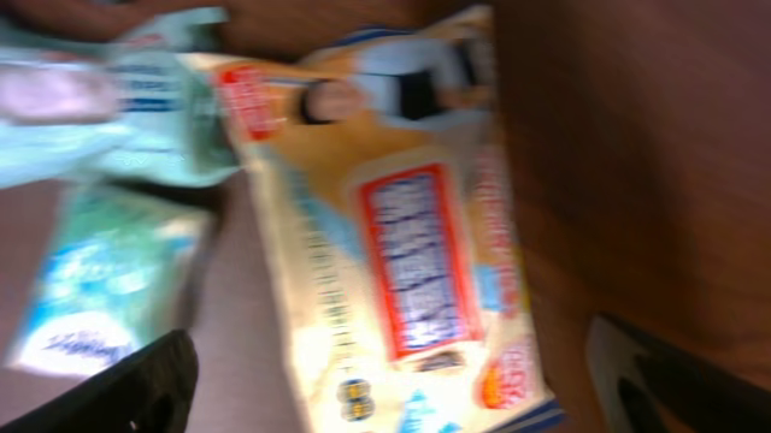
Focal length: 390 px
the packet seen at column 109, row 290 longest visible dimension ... 0.073 m
